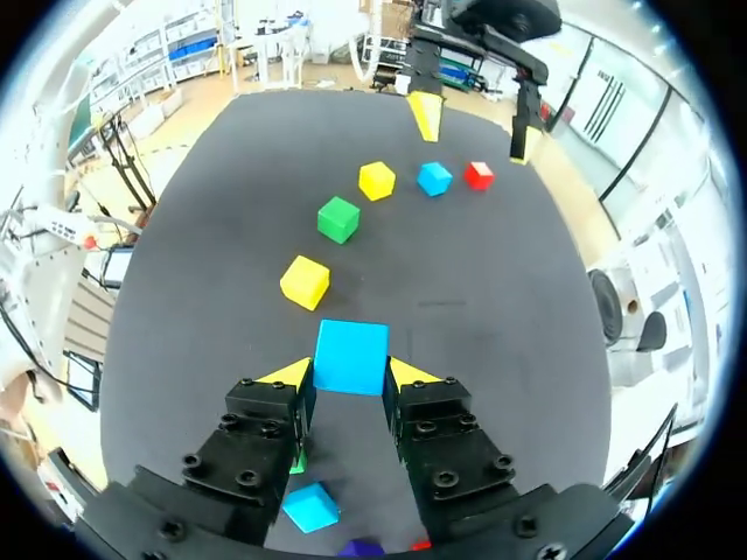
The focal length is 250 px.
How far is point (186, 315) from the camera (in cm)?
19.5
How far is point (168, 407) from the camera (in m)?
0.15
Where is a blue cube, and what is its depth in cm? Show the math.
Position in the image: (350, 354)
Edges: (315, 353), (385, 361)
Size in pixels = sqrt((385 - 315)**2 + (361 - 353)**2) = 70 px
Actual size ~ 3.0 cm
Depth = focal length * actual size / size in pixels = 250 * 3.0 / 70 = 10.7 cm
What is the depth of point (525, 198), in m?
0.34
